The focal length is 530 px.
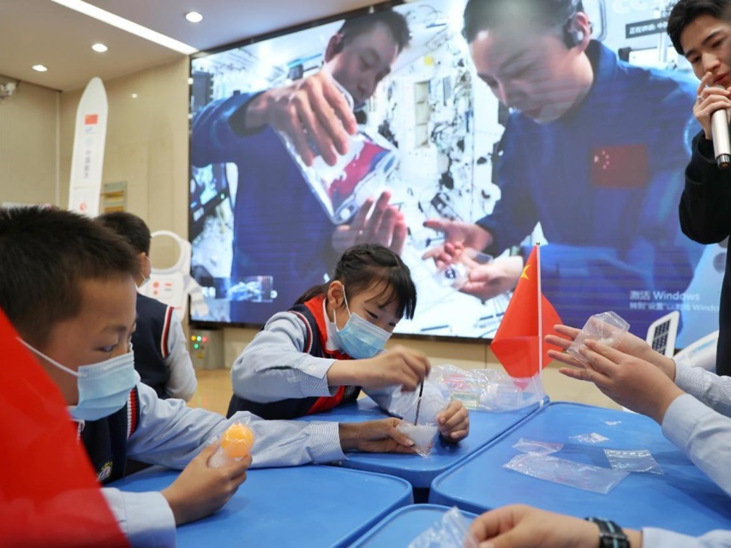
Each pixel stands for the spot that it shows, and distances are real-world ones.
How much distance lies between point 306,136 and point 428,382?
286 cm

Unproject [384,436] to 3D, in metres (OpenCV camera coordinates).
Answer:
(0.04, 0.36, 1.17)

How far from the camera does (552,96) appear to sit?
315 cm

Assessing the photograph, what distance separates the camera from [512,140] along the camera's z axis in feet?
10.8

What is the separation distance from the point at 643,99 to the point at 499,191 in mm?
925

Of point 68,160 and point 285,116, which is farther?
point 68,160

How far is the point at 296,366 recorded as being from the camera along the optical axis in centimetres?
126

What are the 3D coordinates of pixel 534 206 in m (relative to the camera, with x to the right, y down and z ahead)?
(1.03, -0.41, 3.21)

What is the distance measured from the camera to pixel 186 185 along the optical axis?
4774mm

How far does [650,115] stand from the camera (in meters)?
2.89

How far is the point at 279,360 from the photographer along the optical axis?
1290 mm

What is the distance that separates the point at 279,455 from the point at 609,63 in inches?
115

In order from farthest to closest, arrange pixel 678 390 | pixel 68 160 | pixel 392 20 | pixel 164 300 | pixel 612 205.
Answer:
1. pixel 68 160
2. pixel 164 300
3. pixel 392 20
4. pixel 612 205
5. pixel 678 390

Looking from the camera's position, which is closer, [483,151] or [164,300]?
[483,151]

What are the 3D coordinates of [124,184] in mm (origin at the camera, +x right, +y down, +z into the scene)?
(-2290, -853, 5161)

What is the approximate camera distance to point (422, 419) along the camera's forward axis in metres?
1.38

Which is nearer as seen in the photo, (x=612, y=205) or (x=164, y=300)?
(x=612, y=205)

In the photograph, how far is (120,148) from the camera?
5.19 meters

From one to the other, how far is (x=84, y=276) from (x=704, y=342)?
2.65 meters

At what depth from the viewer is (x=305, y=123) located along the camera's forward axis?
411cm

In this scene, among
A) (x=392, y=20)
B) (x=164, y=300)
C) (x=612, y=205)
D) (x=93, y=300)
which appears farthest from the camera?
(x=164, y=300)

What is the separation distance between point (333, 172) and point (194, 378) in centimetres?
226

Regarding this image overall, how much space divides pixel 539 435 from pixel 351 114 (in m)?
3.11
